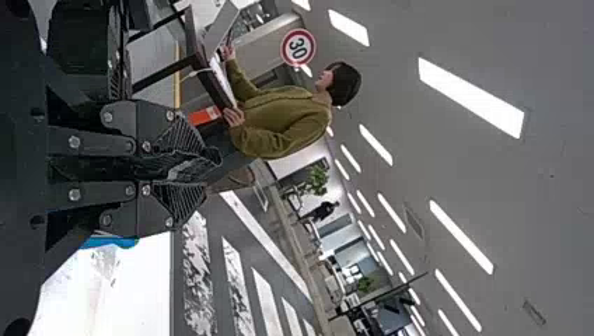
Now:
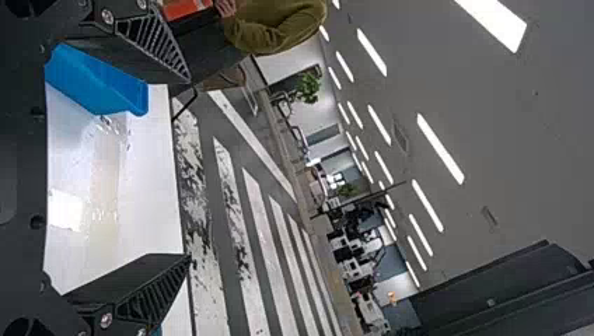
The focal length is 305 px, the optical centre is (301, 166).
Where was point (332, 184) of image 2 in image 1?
[349, 277]
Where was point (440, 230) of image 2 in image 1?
[478, 329]
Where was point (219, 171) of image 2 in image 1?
[227, 274]
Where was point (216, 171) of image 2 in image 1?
[224, 274]
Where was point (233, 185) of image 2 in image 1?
[242, 289]
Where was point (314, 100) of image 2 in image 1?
[323, 191]
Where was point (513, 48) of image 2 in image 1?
[515, 134]
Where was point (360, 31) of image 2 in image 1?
[362, 126]
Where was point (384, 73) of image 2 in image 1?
[390, 163]
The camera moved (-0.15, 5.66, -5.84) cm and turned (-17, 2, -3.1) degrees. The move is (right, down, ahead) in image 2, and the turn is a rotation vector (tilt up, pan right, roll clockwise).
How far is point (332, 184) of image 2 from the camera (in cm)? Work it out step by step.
Same point in image 1: (349, 277)
Lens distortion: small
Without the rotation = (349, 277) rotated by (17, -2, 3.1) degrees = (332, 184)
Parallax in x = 332 − 332 = 0 px, too small to triangulate
Depth by eye ≈ 851.0 cm
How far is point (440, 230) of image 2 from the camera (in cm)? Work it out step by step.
Same point in image 1: (478, 329)
Lens distortion: small
Without the rotation = (478, 329) rotated by (17, -2, 3.1) degrees = (441, 232)
Parallax in y = 232 − 230 = 2 px, too small to triangulate
Depth by eye ≈ 629.7 cm
